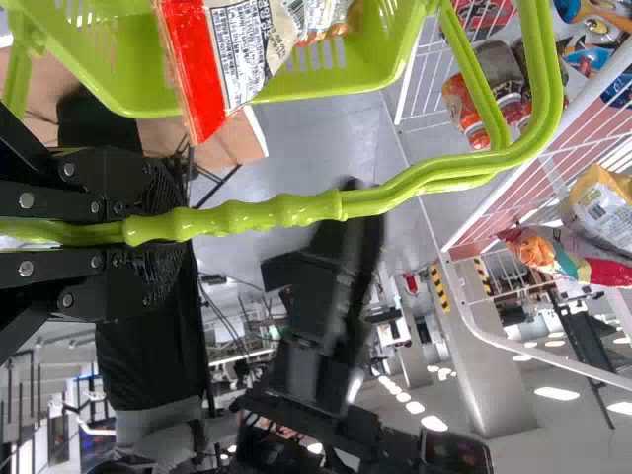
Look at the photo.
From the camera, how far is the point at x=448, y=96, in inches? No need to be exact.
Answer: Roughly 27 in.
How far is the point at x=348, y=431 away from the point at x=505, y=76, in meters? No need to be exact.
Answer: Roughly 0.56 m.
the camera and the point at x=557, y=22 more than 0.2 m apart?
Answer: Yes
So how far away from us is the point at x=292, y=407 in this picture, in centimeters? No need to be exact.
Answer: Roughly 28 cm from the viewpoint.
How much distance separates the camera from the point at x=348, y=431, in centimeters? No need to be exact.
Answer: Somewhere near 28 cm.
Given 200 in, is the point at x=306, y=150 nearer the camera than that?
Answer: Yes
